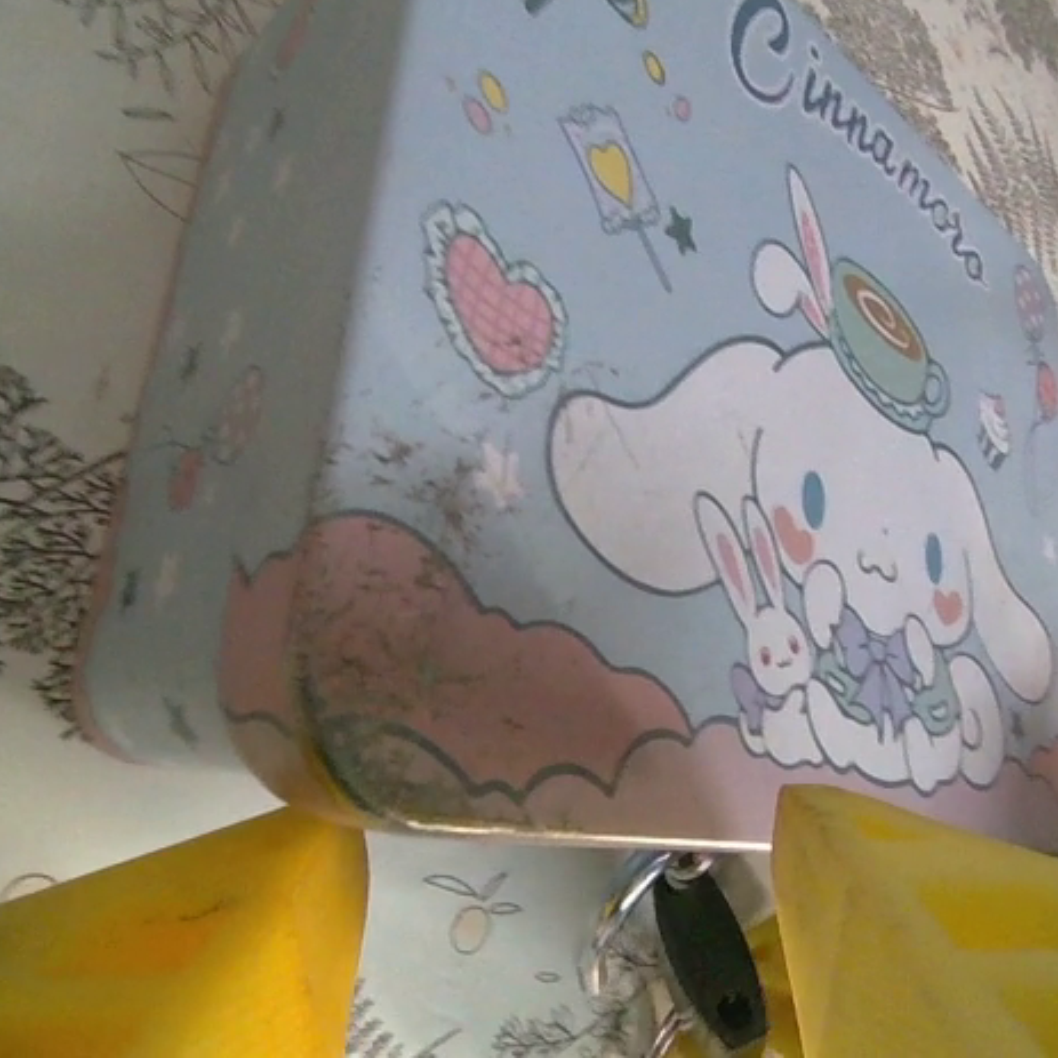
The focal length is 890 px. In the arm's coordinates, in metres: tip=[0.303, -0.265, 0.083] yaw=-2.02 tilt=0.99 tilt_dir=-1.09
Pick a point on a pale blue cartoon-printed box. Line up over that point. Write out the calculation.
Pale blue cartoon-printed box: pixel (599, 485)
Spot straight below the gripper: (571, 836)
Offset right in the image ≈ -0.003 m
Offset up in the image ≈ 0.035 m
Image right, in the arm's axes = (cos(yaw), sin(yaw)) = (cos(-2.02), sin(-2.02)) = (-0.434, -0.901)
Image up, in the arm's axes = (-sin(yaw), cos(yaw)) = (0.901, -0.434)
Move = offset right × image right + offset up × image up = -0.003 × (-0.434, -0.901) + 0.035 × (0.901, -0.434) = (0.033, -0.012) m
Target = tip + move = (0.303, -0.265) + (0.033, -0.012) = (0.336, -0.277) m
Distance to move = √(0.033² + (-0.012)²) = 0.035 m
Lined up before the move (within 0.02 m)? 0.035 ≥ 0.02, so no
